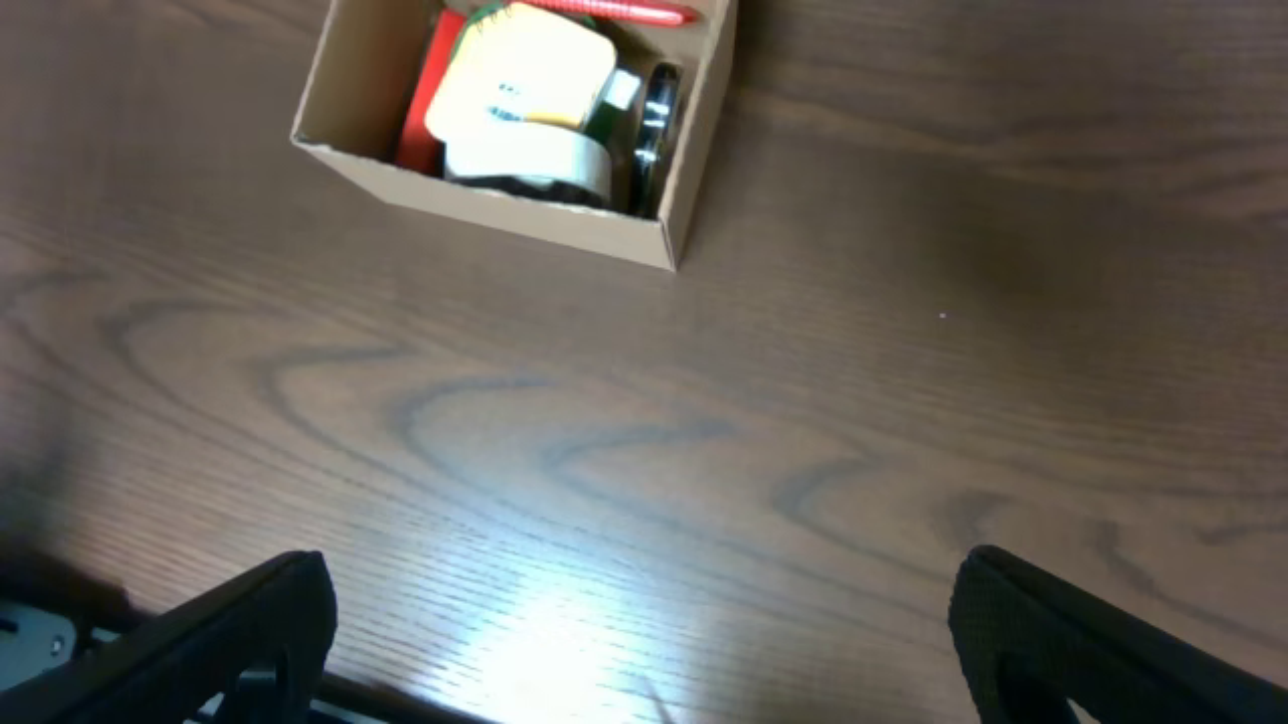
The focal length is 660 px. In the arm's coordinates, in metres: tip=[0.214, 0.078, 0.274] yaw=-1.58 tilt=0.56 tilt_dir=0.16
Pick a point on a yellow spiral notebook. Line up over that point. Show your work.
Yellow spiral notebook: pixel (534, 63)
Spot straight below the gripper: (691, 481)
Gap right in the picture ≈ -0.069 m
Gap up in the picture ≈ 0.196 m
Picture right, in the arm's axes = (cos(yaw), sin(yaw)) = (cos(-1.58), sin(-1.58)) = (-0.009, -1.000)
Picture up, in the arm's axes = (-sin(yaw), cos(yaw)) = (1.000, -0.009)
Move = gap right * picture right + gap up * picture up = -0.069 * (-0.009, -1.000) + 0.196 * (1.000, -0.009) = (0.197, 0.067) m
New position = tip + move = (0.214, 0.078) + (0.197, 0.067) = (0.411, 0.145) m
Length of the move = sqrt(0.197^2 + 0.067^2) = 0.208 m
Lined up already (within 0.02 m)? 0.208 >= 0.02, so no
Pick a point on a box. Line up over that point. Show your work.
Box: pixel (377, 31)
Spot straight below the gripper: (691, 481)
Gap right in the picture ≈ -0.164 m
Gap up in the picture ≈ 0.239 m
Picture right, in the arm's axes = (cos(yaw), sin(yaw)) = (cos(-1.58), sin(-1.58)) = (-0.009, -1.000)
Picture up, in the arm's axes = (-sin(yaw), cos(yaw)) = (1.000, -0.009)
Move = gap right * picture right + gap up * picture up = -0.164 * (-0.009, -1.000) + 0.239 * (1.000, -0.009) = (0.240, 0.162) m
New position = tip + move = (0.214, 0.078) + (0.240, 0.162) = (0.454, 0.240) m
Length of the move = sqrt(0.240^2 + 0.162^2) = 0.290 m
Lined up already (within 0.02 m)? 0.290 >= 0.02, so no
